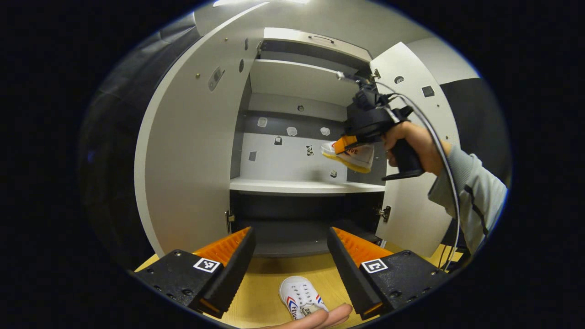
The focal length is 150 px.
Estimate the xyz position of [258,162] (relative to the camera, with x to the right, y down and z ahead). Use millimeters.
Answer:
(-133, -12, 575)

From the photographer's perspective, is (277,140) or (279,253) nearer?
(279,253)

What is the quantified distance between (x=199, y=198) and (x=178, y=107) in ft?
0.423

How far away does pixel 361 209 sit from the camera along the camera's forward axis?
0.487 meters

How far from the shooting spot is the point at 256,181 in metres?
0.433

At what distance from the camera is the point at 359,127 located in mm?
184

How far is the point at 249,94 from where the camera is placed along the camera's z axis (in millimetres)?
527

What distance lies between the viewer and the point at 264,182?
41.4cm

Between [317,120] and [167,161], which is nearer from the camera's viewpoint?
[167,161]

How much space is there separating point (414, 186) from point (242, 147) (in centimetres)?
60.2

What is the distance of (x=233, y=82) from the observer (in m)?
0.218

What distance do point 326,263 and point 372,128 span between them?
0.476 metres

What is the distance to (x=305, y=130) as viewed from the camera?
613mm

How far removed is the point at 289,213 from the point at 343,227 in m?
0.228

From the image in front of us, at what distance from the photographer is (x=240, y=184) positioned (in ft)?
1.012

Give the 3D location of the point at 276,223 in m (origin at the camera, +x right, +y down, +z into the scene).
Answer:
(-0.056, 0.241, 0.491)

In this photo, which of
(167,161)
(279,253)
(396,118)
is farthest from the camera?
(279,253)

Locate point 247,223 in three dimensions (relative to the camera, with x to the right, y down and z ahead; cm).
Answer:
(-16.1, 23.5, 46.8)

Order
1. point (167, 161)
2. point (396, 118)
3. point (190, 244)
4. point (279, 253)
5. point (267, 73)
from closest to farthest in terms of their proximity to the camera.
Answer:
point (167, 161) < point (190, 244) < point (396, 118) < point (279, 253) < point (267, 73)

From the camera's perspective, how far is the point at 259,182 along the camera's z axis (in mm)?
388

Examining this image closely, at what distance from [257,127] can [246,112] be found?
8.8cm

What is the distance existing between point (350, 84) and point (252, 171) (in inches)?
22.14
